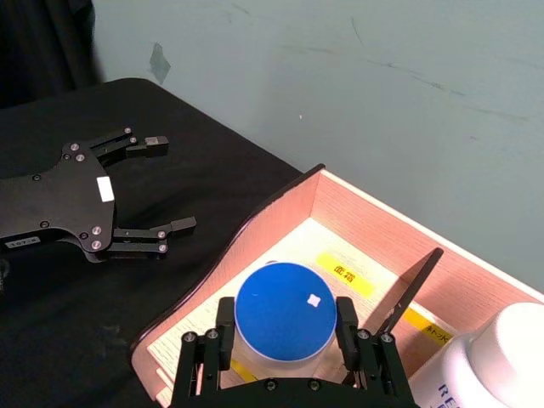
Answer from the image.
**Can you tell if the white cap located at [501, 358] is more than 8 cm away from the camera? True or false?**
True.

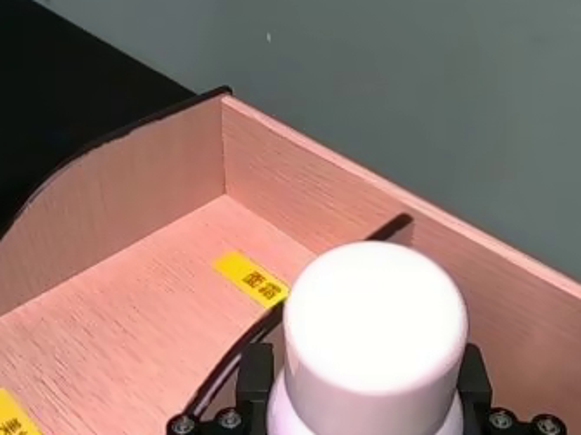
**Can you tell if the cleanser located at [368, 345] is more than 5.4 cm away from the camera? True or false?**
True.

